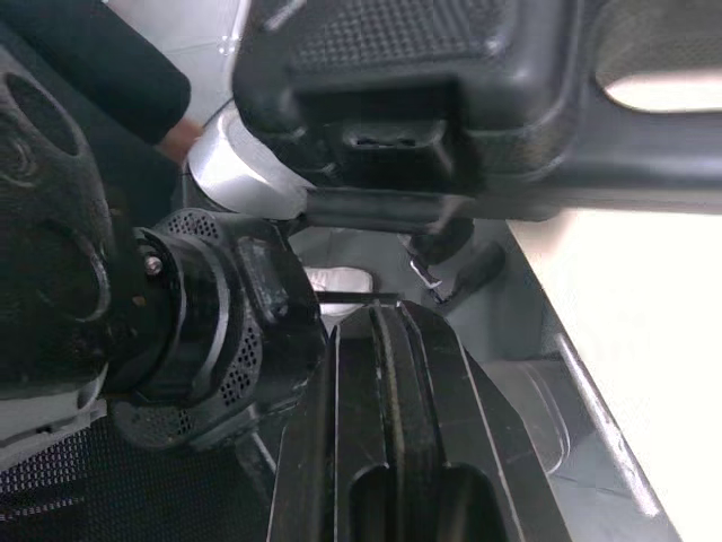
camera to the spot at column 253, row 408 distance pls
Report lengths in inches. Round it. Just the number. 6
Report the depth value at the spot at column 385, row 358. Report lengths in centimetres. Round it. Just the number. 7
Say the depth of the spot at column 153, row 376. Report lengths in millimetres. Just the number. 126
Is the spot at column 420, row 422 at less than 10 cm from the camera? yes
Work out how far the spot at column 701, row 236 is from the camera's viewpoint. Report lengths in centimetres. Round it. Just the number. 10
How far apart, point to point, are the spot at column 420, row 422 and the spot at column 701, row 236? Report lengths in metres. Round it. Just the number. 0.08
